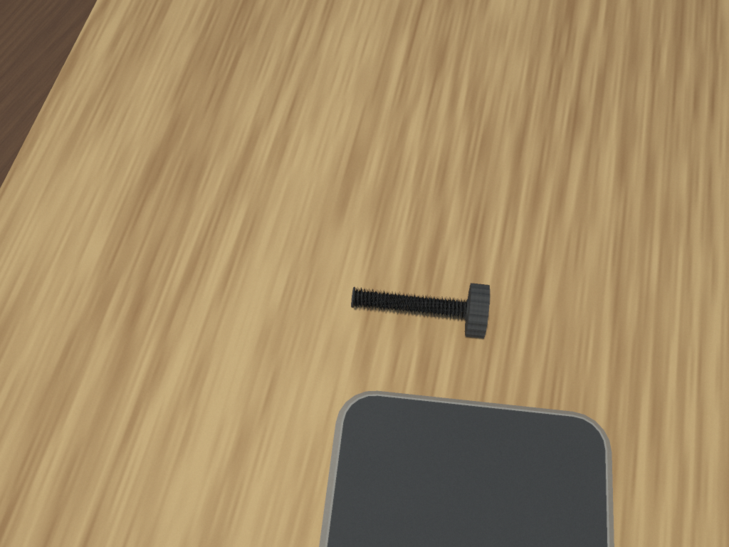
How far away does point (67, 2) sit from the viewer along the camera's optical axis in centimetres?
30.1

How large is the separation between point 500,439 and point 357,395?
0.04 metres

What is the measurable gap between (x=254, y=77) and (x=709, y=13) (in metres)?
0.15

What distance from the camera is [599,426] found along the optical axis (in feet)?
0.71

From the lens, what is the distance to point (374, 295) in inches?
9.16

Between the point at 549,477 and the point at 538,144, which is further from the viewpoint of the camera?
the point at 538,144

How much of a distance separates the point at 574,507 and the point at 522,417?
0.03 metres

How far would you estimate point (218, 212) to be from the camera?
0.839 feet

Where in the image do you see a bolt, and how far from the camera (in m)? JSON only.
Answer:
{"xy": [458, 308], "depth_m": 0.230}

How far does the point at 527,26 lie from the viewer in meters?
0.29

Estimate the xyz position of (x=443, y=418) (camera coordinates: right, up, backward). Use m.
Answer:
(0.020, -0.036, -0.217)

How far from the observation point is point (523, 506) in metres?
0.21

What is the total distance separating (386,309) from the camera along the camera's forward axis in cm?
23.2

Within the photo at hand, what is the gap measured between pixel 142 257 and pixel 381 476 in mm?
95

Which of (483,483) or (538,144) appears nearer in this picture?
(483,483)

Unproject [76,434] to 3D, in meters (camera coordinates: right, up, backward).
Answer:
(-0.074, -0.041, -0.223)

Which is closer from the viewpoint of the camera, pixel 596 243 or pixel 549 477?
pixel 549 477

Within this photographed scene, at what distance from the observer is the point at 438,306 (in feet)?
0.76
